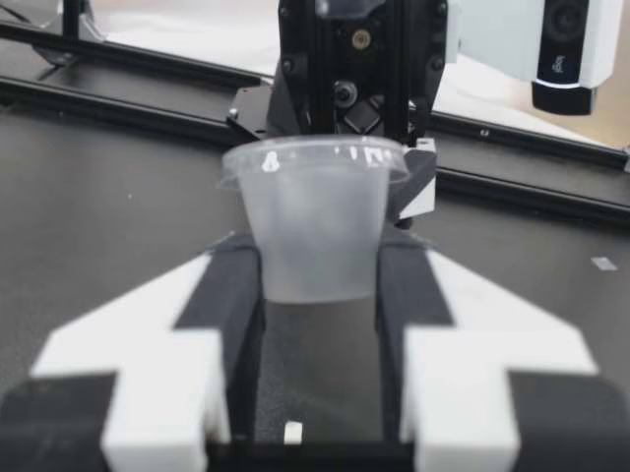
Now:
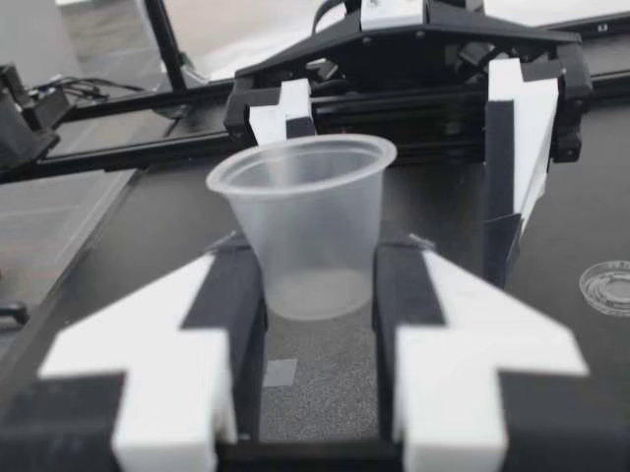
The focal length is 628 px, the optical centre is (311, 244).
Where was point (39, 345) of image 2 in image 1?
out of view
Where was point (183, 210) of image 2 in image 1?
[41, 165]
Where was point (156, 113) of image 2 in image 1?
[34, 51]
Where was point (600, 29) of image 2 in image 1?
[483, 133]
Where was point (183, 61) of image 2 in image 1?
[84, 9]
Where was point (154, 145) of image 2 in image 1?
[28, 85]
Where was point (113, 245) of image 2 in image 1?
out of view
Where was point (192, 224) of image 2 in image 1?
[48, 183]
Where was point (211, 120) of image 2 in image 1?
[96, 81]
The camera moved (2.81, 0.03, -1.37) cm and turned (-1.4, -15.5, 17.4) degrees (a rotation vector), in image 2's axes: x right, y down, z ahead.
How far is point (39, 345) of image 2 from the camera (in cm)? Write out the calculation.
Match in image 1: out of view, so can't triangulate
Estimated depth ≈ 45.4 cm
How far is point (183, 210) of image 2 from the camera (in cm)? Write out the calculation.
Match in image 1: (41, 165)
Lens distortion: small
Corrected for the turn = (41, 165) rotated by (1.4, 15.5, -17.4) degrees = (210, 210)
Shift in x = 210 - 183 = 27 px
Pixels from centre = 210 - 311 = -101 px
Depth = (focal length · move right - pixels from centre · move ahead) / shift = (628 · 2.81 - (-101) · (-1.37)) / 27 = (1764.68 - 138.37) / 27 = 1626.31 / 27 = 60.2 cm
